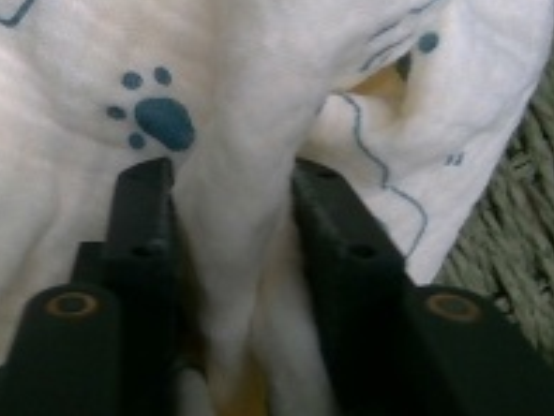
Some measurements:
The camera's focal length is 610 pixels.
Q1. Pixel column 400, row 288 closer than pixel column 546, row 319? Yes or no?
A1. yes

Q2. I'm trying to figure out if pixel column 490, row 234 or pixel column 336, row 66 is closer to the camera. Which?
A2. The closer one is pixel column 336, row 66.

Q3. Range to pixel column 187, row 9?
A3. 10.3 centimeters.

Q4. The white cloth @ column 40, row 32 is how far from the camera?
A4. 8.5 centimeters or so.

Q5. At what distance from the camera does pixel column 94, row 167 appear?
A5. It's 9.5 centimeters away.

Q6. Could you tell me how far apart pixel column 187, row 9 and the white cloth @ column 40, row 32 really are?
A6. About 2.8 centimeters apart.

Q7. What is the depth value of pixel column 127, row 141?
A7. I'd say 9.4 centimeters.

